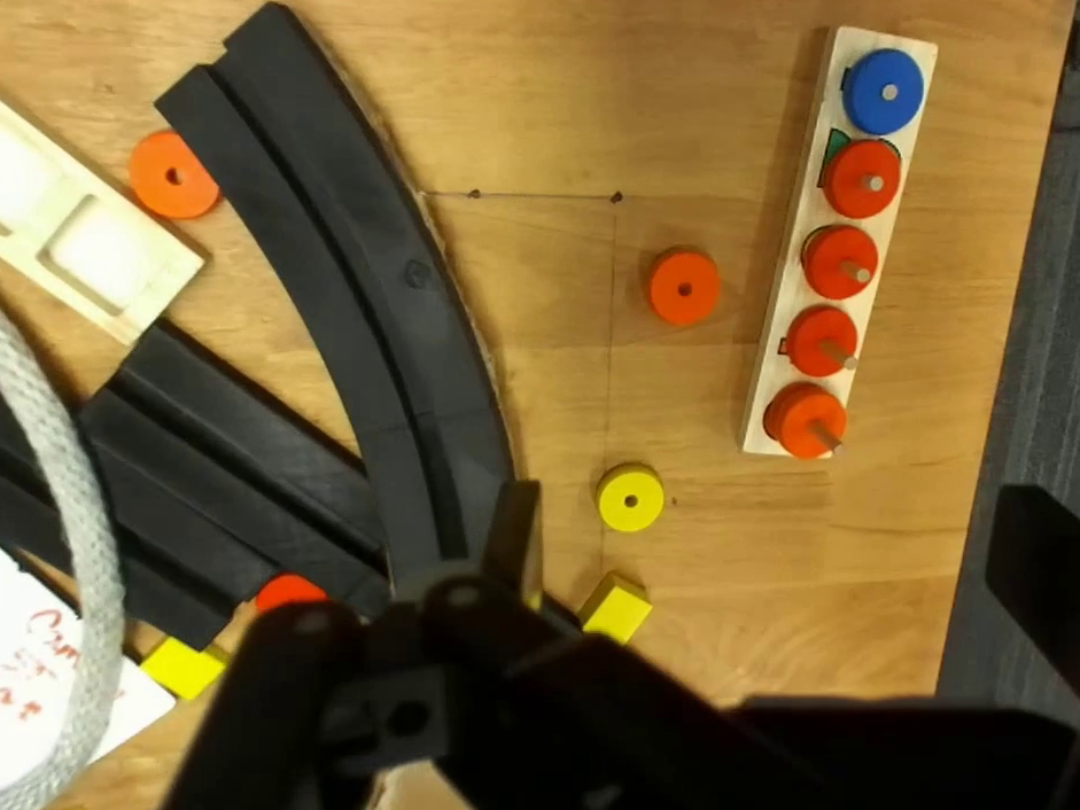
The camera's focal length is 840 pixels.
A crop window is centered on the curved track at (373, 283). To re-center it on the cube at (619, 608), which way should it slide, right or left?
right
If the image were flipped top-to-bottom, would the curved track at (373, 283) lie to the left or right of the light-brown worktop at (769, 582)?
left
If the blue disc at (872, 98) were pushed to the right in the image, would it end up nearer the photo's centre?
no
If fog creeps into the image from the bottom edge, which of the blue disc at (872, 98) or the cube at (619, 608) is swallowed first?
the cube
